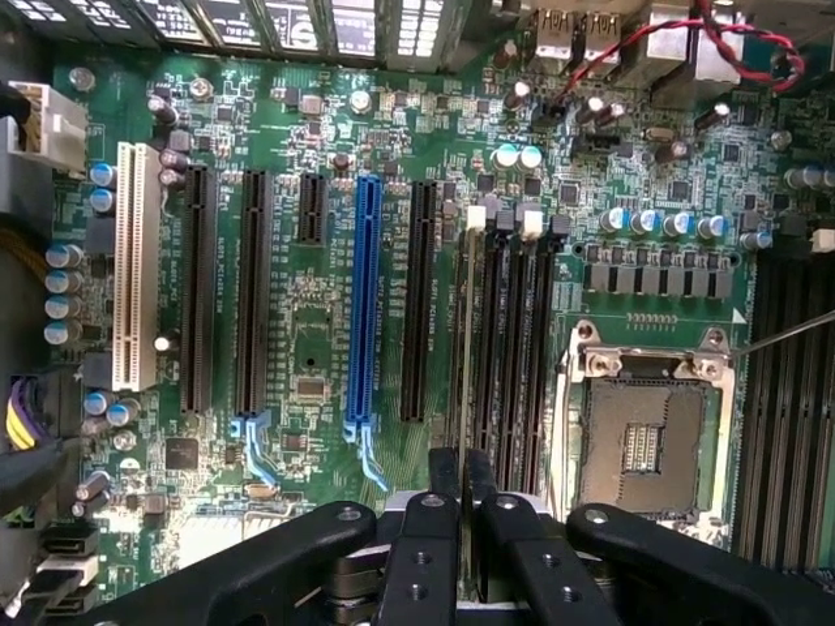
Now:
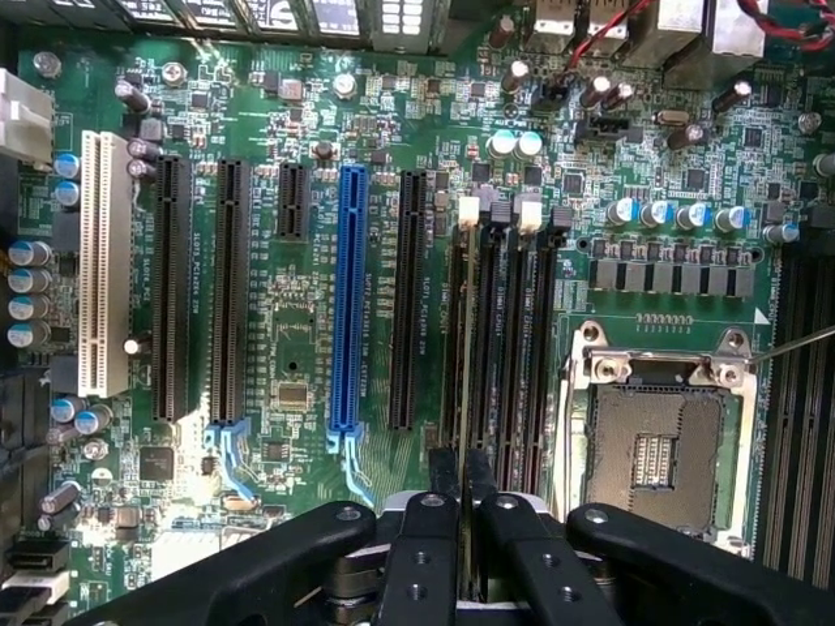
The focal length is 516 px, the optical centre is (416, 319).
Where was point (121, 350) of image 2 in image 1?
[152, 347]
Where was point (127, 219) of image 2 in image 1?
[156, 224]
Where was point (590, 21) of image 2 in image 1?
[586, 47]
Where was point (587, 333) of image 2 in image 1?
[582, 331]
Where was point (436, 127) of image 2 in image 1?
[444, 140]
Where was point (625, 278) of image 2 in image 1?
[616, 281]
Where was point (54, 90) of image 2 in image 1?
[87, 103]
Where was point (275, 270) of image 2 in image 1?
[295, 272]
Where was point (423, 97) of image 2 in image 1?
[432, 113]
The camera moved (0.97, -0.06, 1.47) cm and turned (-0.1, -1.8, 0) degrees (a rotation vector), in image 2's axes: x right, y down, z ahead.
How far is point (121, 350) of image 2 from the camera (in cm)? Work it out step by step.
Same point in image 1: (152, 347)
Lens distortion: small
Corrected for the turn = (152, 347) rotated by (0.1, 1.8, 0) degrees = (172, 346)
Parallax in x = 172 − 121 = 51 px
Pixels from centre = 172 − 416 = -244 px
Depth = (focal length × move right − pixels from centre × move ahead) / parallax = (516 × 0.97 − (-244) × 1.47) / 51 = (500.52 − (-358.68)) / 51 = 859.2 / 51 = 16.8 cm
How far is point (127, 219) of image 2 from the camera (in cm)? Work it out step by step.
Same point in image 1: (156, 224)
Lens distortion: small
Corrected for the turn = (156, 224) rotated by (0.1, 1.8, 0) degrees = (176, 225)
Parallax in x = 176 − 127 = 49 px
Pixels from centre = 176 − 416 = -240 px
Depth = (focal length × move right − pixels from centre × move ahead) / parallax = (516 × 0.97 − (-240) × 1.47) / 49 = (500.52 − (-352.8)) / 49 = 853.32 / 49 = 17.4 cm
